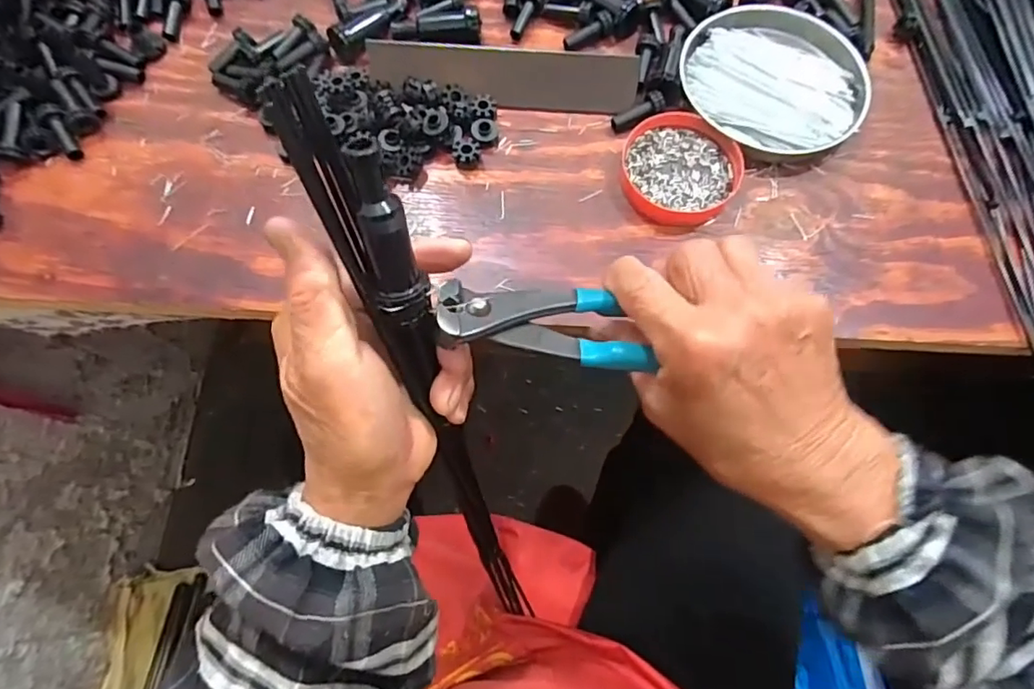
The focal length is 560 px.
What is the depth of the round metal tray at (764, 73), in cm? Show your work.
Endpoints: (679, 81), (871, 81)
Physical size ≈ 13.9 cm
Size in the image = 871 - 679 = 192 px
Depth = focal length * physical size / size in the image = 560 * 13.9 / 192 = 40.5 cm
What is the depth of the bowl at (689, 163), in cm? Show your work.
Endpoints: (620, 170), (745, 170)
Physical size ≈ 8.5 cm
Size in the image = 745 - 620 = 125 px
Depth = focal length * physical size / size in the image = 560 * 8.5 / 125 = 38.1 cm
